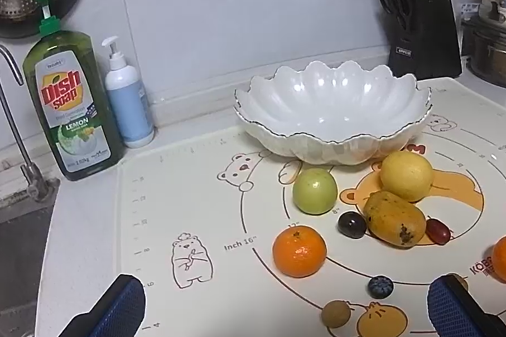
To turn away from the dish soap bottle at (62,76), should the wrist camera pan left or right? right
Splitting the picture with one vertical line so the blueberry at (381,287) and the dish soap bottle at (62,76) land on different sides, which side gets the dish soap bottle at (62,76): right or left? left
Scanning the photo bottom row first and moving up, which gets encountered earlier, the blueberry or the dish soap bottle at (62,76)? the blueberry
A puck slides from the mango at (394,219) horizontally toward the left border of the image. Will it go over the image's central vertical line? yes
